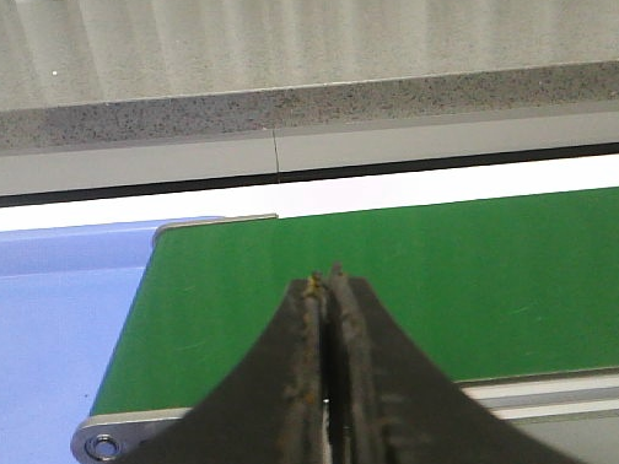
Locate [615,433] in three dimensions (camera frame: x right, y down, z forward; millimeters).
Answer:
(136, 89, 275)

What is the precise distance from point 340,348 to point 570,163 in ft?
1.694

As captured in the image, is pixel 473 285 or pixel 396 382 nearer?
pixel 396 382

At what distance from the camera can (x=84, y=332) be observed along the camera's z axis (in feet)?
1.348

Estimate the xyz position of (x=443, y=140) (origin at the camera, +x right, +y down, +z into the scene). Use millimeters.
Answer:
(129, -87, 569)

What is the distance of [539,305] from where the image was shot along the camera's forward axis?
29.1 cm

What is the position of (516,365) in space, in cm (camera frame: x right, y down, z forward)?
(8.8, 5.6, 26.1)

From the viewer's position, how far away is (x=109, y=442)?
261 mm

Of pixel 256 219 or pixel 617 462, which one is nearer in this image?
pixel 617 462

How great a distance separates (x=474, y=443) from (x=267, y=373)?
1.15 inches

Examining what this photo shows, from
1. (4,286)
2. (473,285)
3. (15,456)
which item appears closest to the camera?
(473,285)

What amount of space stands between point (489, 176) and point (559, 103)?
0.306 feet

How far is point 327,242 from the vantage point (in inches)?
13.99

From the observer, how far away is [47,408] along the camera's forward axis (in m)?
0.357

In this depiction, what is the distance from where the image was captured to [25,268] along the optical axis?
1.552 feet

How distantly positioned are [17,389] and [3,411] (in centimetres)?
1.6

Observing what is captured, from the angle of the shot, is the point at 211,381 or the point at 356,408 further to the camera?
the point at 211,381

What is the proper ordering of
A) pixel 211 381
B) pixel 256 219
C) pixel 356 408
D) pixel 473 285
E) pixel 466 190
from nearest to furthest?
pixel 356 408 < pixel 211 381 < pixel 473 285 < pixel 256 219 < pixel 466 190

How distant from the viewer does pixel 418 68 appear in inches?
21.46

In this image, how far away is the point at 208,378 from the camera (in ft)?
0.897

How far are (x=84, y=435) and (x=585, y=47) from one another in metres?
0.525

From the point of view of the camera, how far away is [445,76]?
0.525 m
